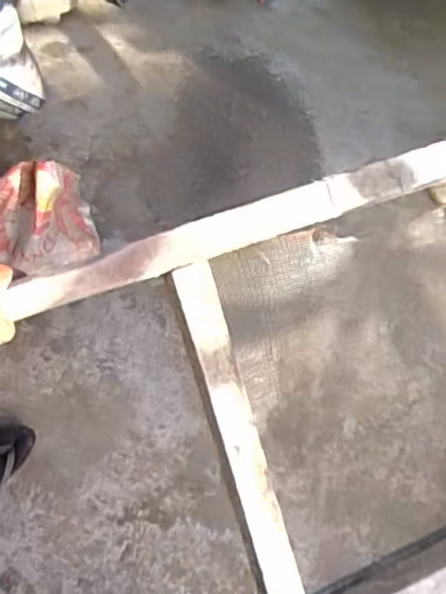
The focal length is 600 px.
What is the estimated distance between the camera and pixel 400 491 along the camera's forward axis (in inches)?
57.99

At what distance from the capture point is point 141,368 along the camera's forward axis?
1531mm

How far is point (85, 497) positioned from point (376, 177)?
1000 millimetres

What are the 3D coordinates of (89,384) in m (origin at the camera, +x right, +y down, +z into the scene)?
(-0.337, 0.220, 1.496)

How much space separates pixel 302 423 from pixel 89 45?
56.28 inches

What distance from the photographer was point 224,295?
72.3cm

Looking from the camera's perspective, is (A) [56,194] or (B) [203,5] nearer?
(A) [56,194]

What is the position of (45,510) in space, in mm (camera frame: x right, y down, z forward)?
(-397, 476, 1332)

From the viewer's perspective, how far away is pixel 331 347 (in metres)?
1.603

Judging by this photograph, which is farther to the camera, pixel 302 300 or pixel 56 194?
pixel 56 194

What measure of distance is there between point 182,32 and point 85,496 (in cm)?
156.1

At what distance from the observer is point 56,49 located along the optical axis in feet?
6.372

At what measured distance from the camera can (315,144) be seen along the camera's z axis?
1884mm

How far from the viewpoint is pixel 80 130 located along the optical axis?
1829 millimetres

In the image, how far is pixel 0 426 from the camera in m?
1.398

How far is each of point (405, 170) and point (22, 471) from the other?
1.083 meters

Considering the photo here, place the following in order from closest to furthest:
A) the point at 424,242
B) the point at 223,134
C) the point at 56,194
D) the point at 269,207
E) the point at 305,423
1. the point at 269,207
2. the point at 424,242
3. the point at 56,194
4. the point at 305,423
5. the point at 223,134

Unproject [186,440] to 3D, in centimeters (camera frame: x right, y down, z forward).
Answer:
(-9.0, 34.3, 144.7)

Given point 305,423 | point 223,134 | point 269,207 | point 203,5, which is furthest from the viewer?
point 203,5

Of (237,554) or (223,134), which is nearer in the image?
(237,554)

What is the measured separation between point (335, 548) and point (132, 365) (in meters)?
0.637

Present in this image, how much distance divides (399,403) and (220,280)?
102.4 centimetres

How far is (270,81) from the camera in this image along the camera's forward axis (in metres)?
2.049
